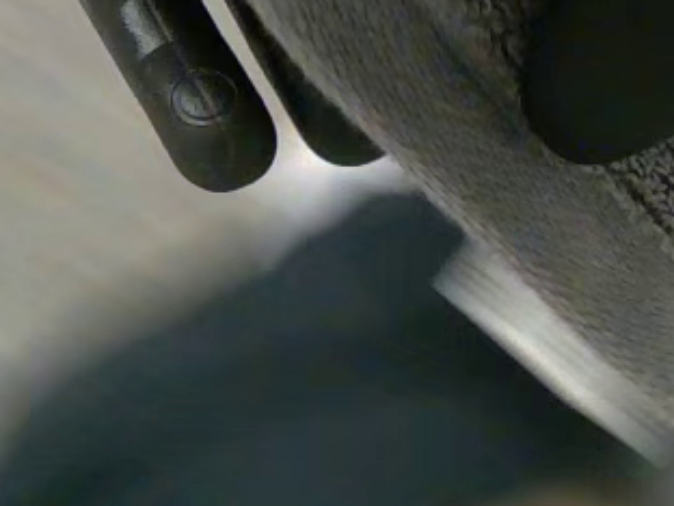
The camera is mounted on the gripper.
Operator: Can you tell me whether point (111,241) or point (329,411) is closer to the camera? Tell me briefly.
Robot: Point (329,411), it seems.
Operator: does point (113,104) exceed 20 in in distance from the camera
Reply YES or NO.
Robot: YES
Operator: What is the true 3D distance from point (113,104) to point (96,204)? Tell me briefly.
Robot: It comes to 2.9 in.
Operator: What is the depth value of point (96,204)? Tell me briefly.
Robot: 24.7 in from the camera.
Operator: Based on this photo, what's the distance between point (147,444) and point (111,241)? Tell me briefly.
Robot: Roughly 16.0 in.
